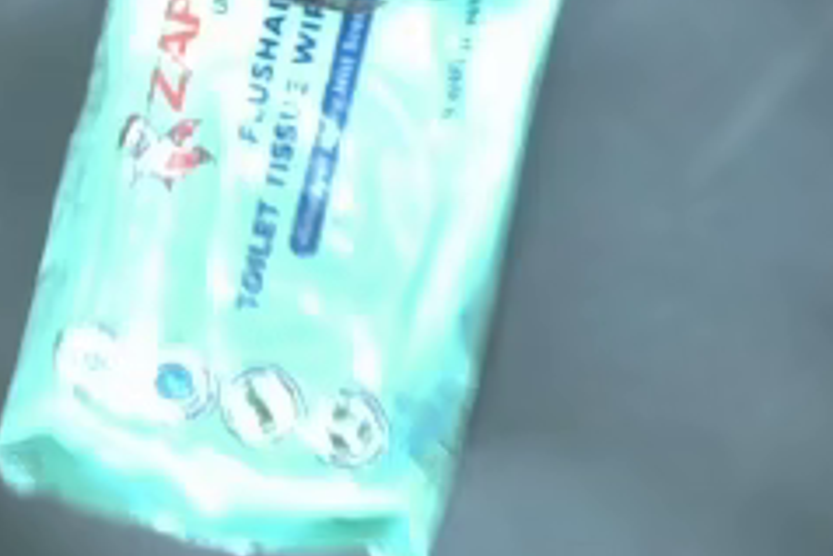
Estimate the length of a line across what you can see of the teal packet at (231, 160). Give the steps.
Actual size ≈ 7.8 cm
Opposite edges: (78, 123), (506, 229)
Size in the image = √((506 - 78)² + (229 - 123)²) = 441 px
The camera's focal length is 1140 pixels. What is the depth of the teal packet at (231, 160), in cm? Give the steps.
Distance = focal length · actual size / size in the image = 1140 · 7.8 / 441 = 20.2 cm
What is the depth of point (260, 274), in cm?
19.5
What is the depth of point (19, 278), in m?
0.214
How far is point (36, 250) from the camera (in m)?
0.214
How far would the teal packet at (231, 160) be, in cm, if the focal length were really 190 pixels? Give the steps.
Distance = focal length · actual size / size in the image = 190 · 7.8 / 441 = 3.4 cm
